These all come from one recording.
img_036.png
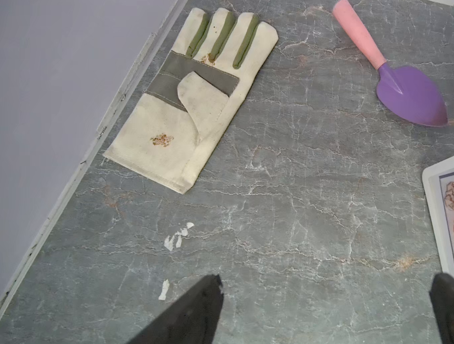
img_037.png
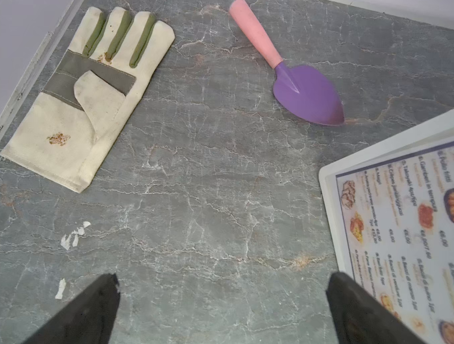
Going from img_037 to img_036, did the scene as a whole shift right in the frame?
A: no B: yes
B

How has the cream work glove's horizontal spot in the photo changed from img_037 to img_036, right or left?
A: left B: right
B

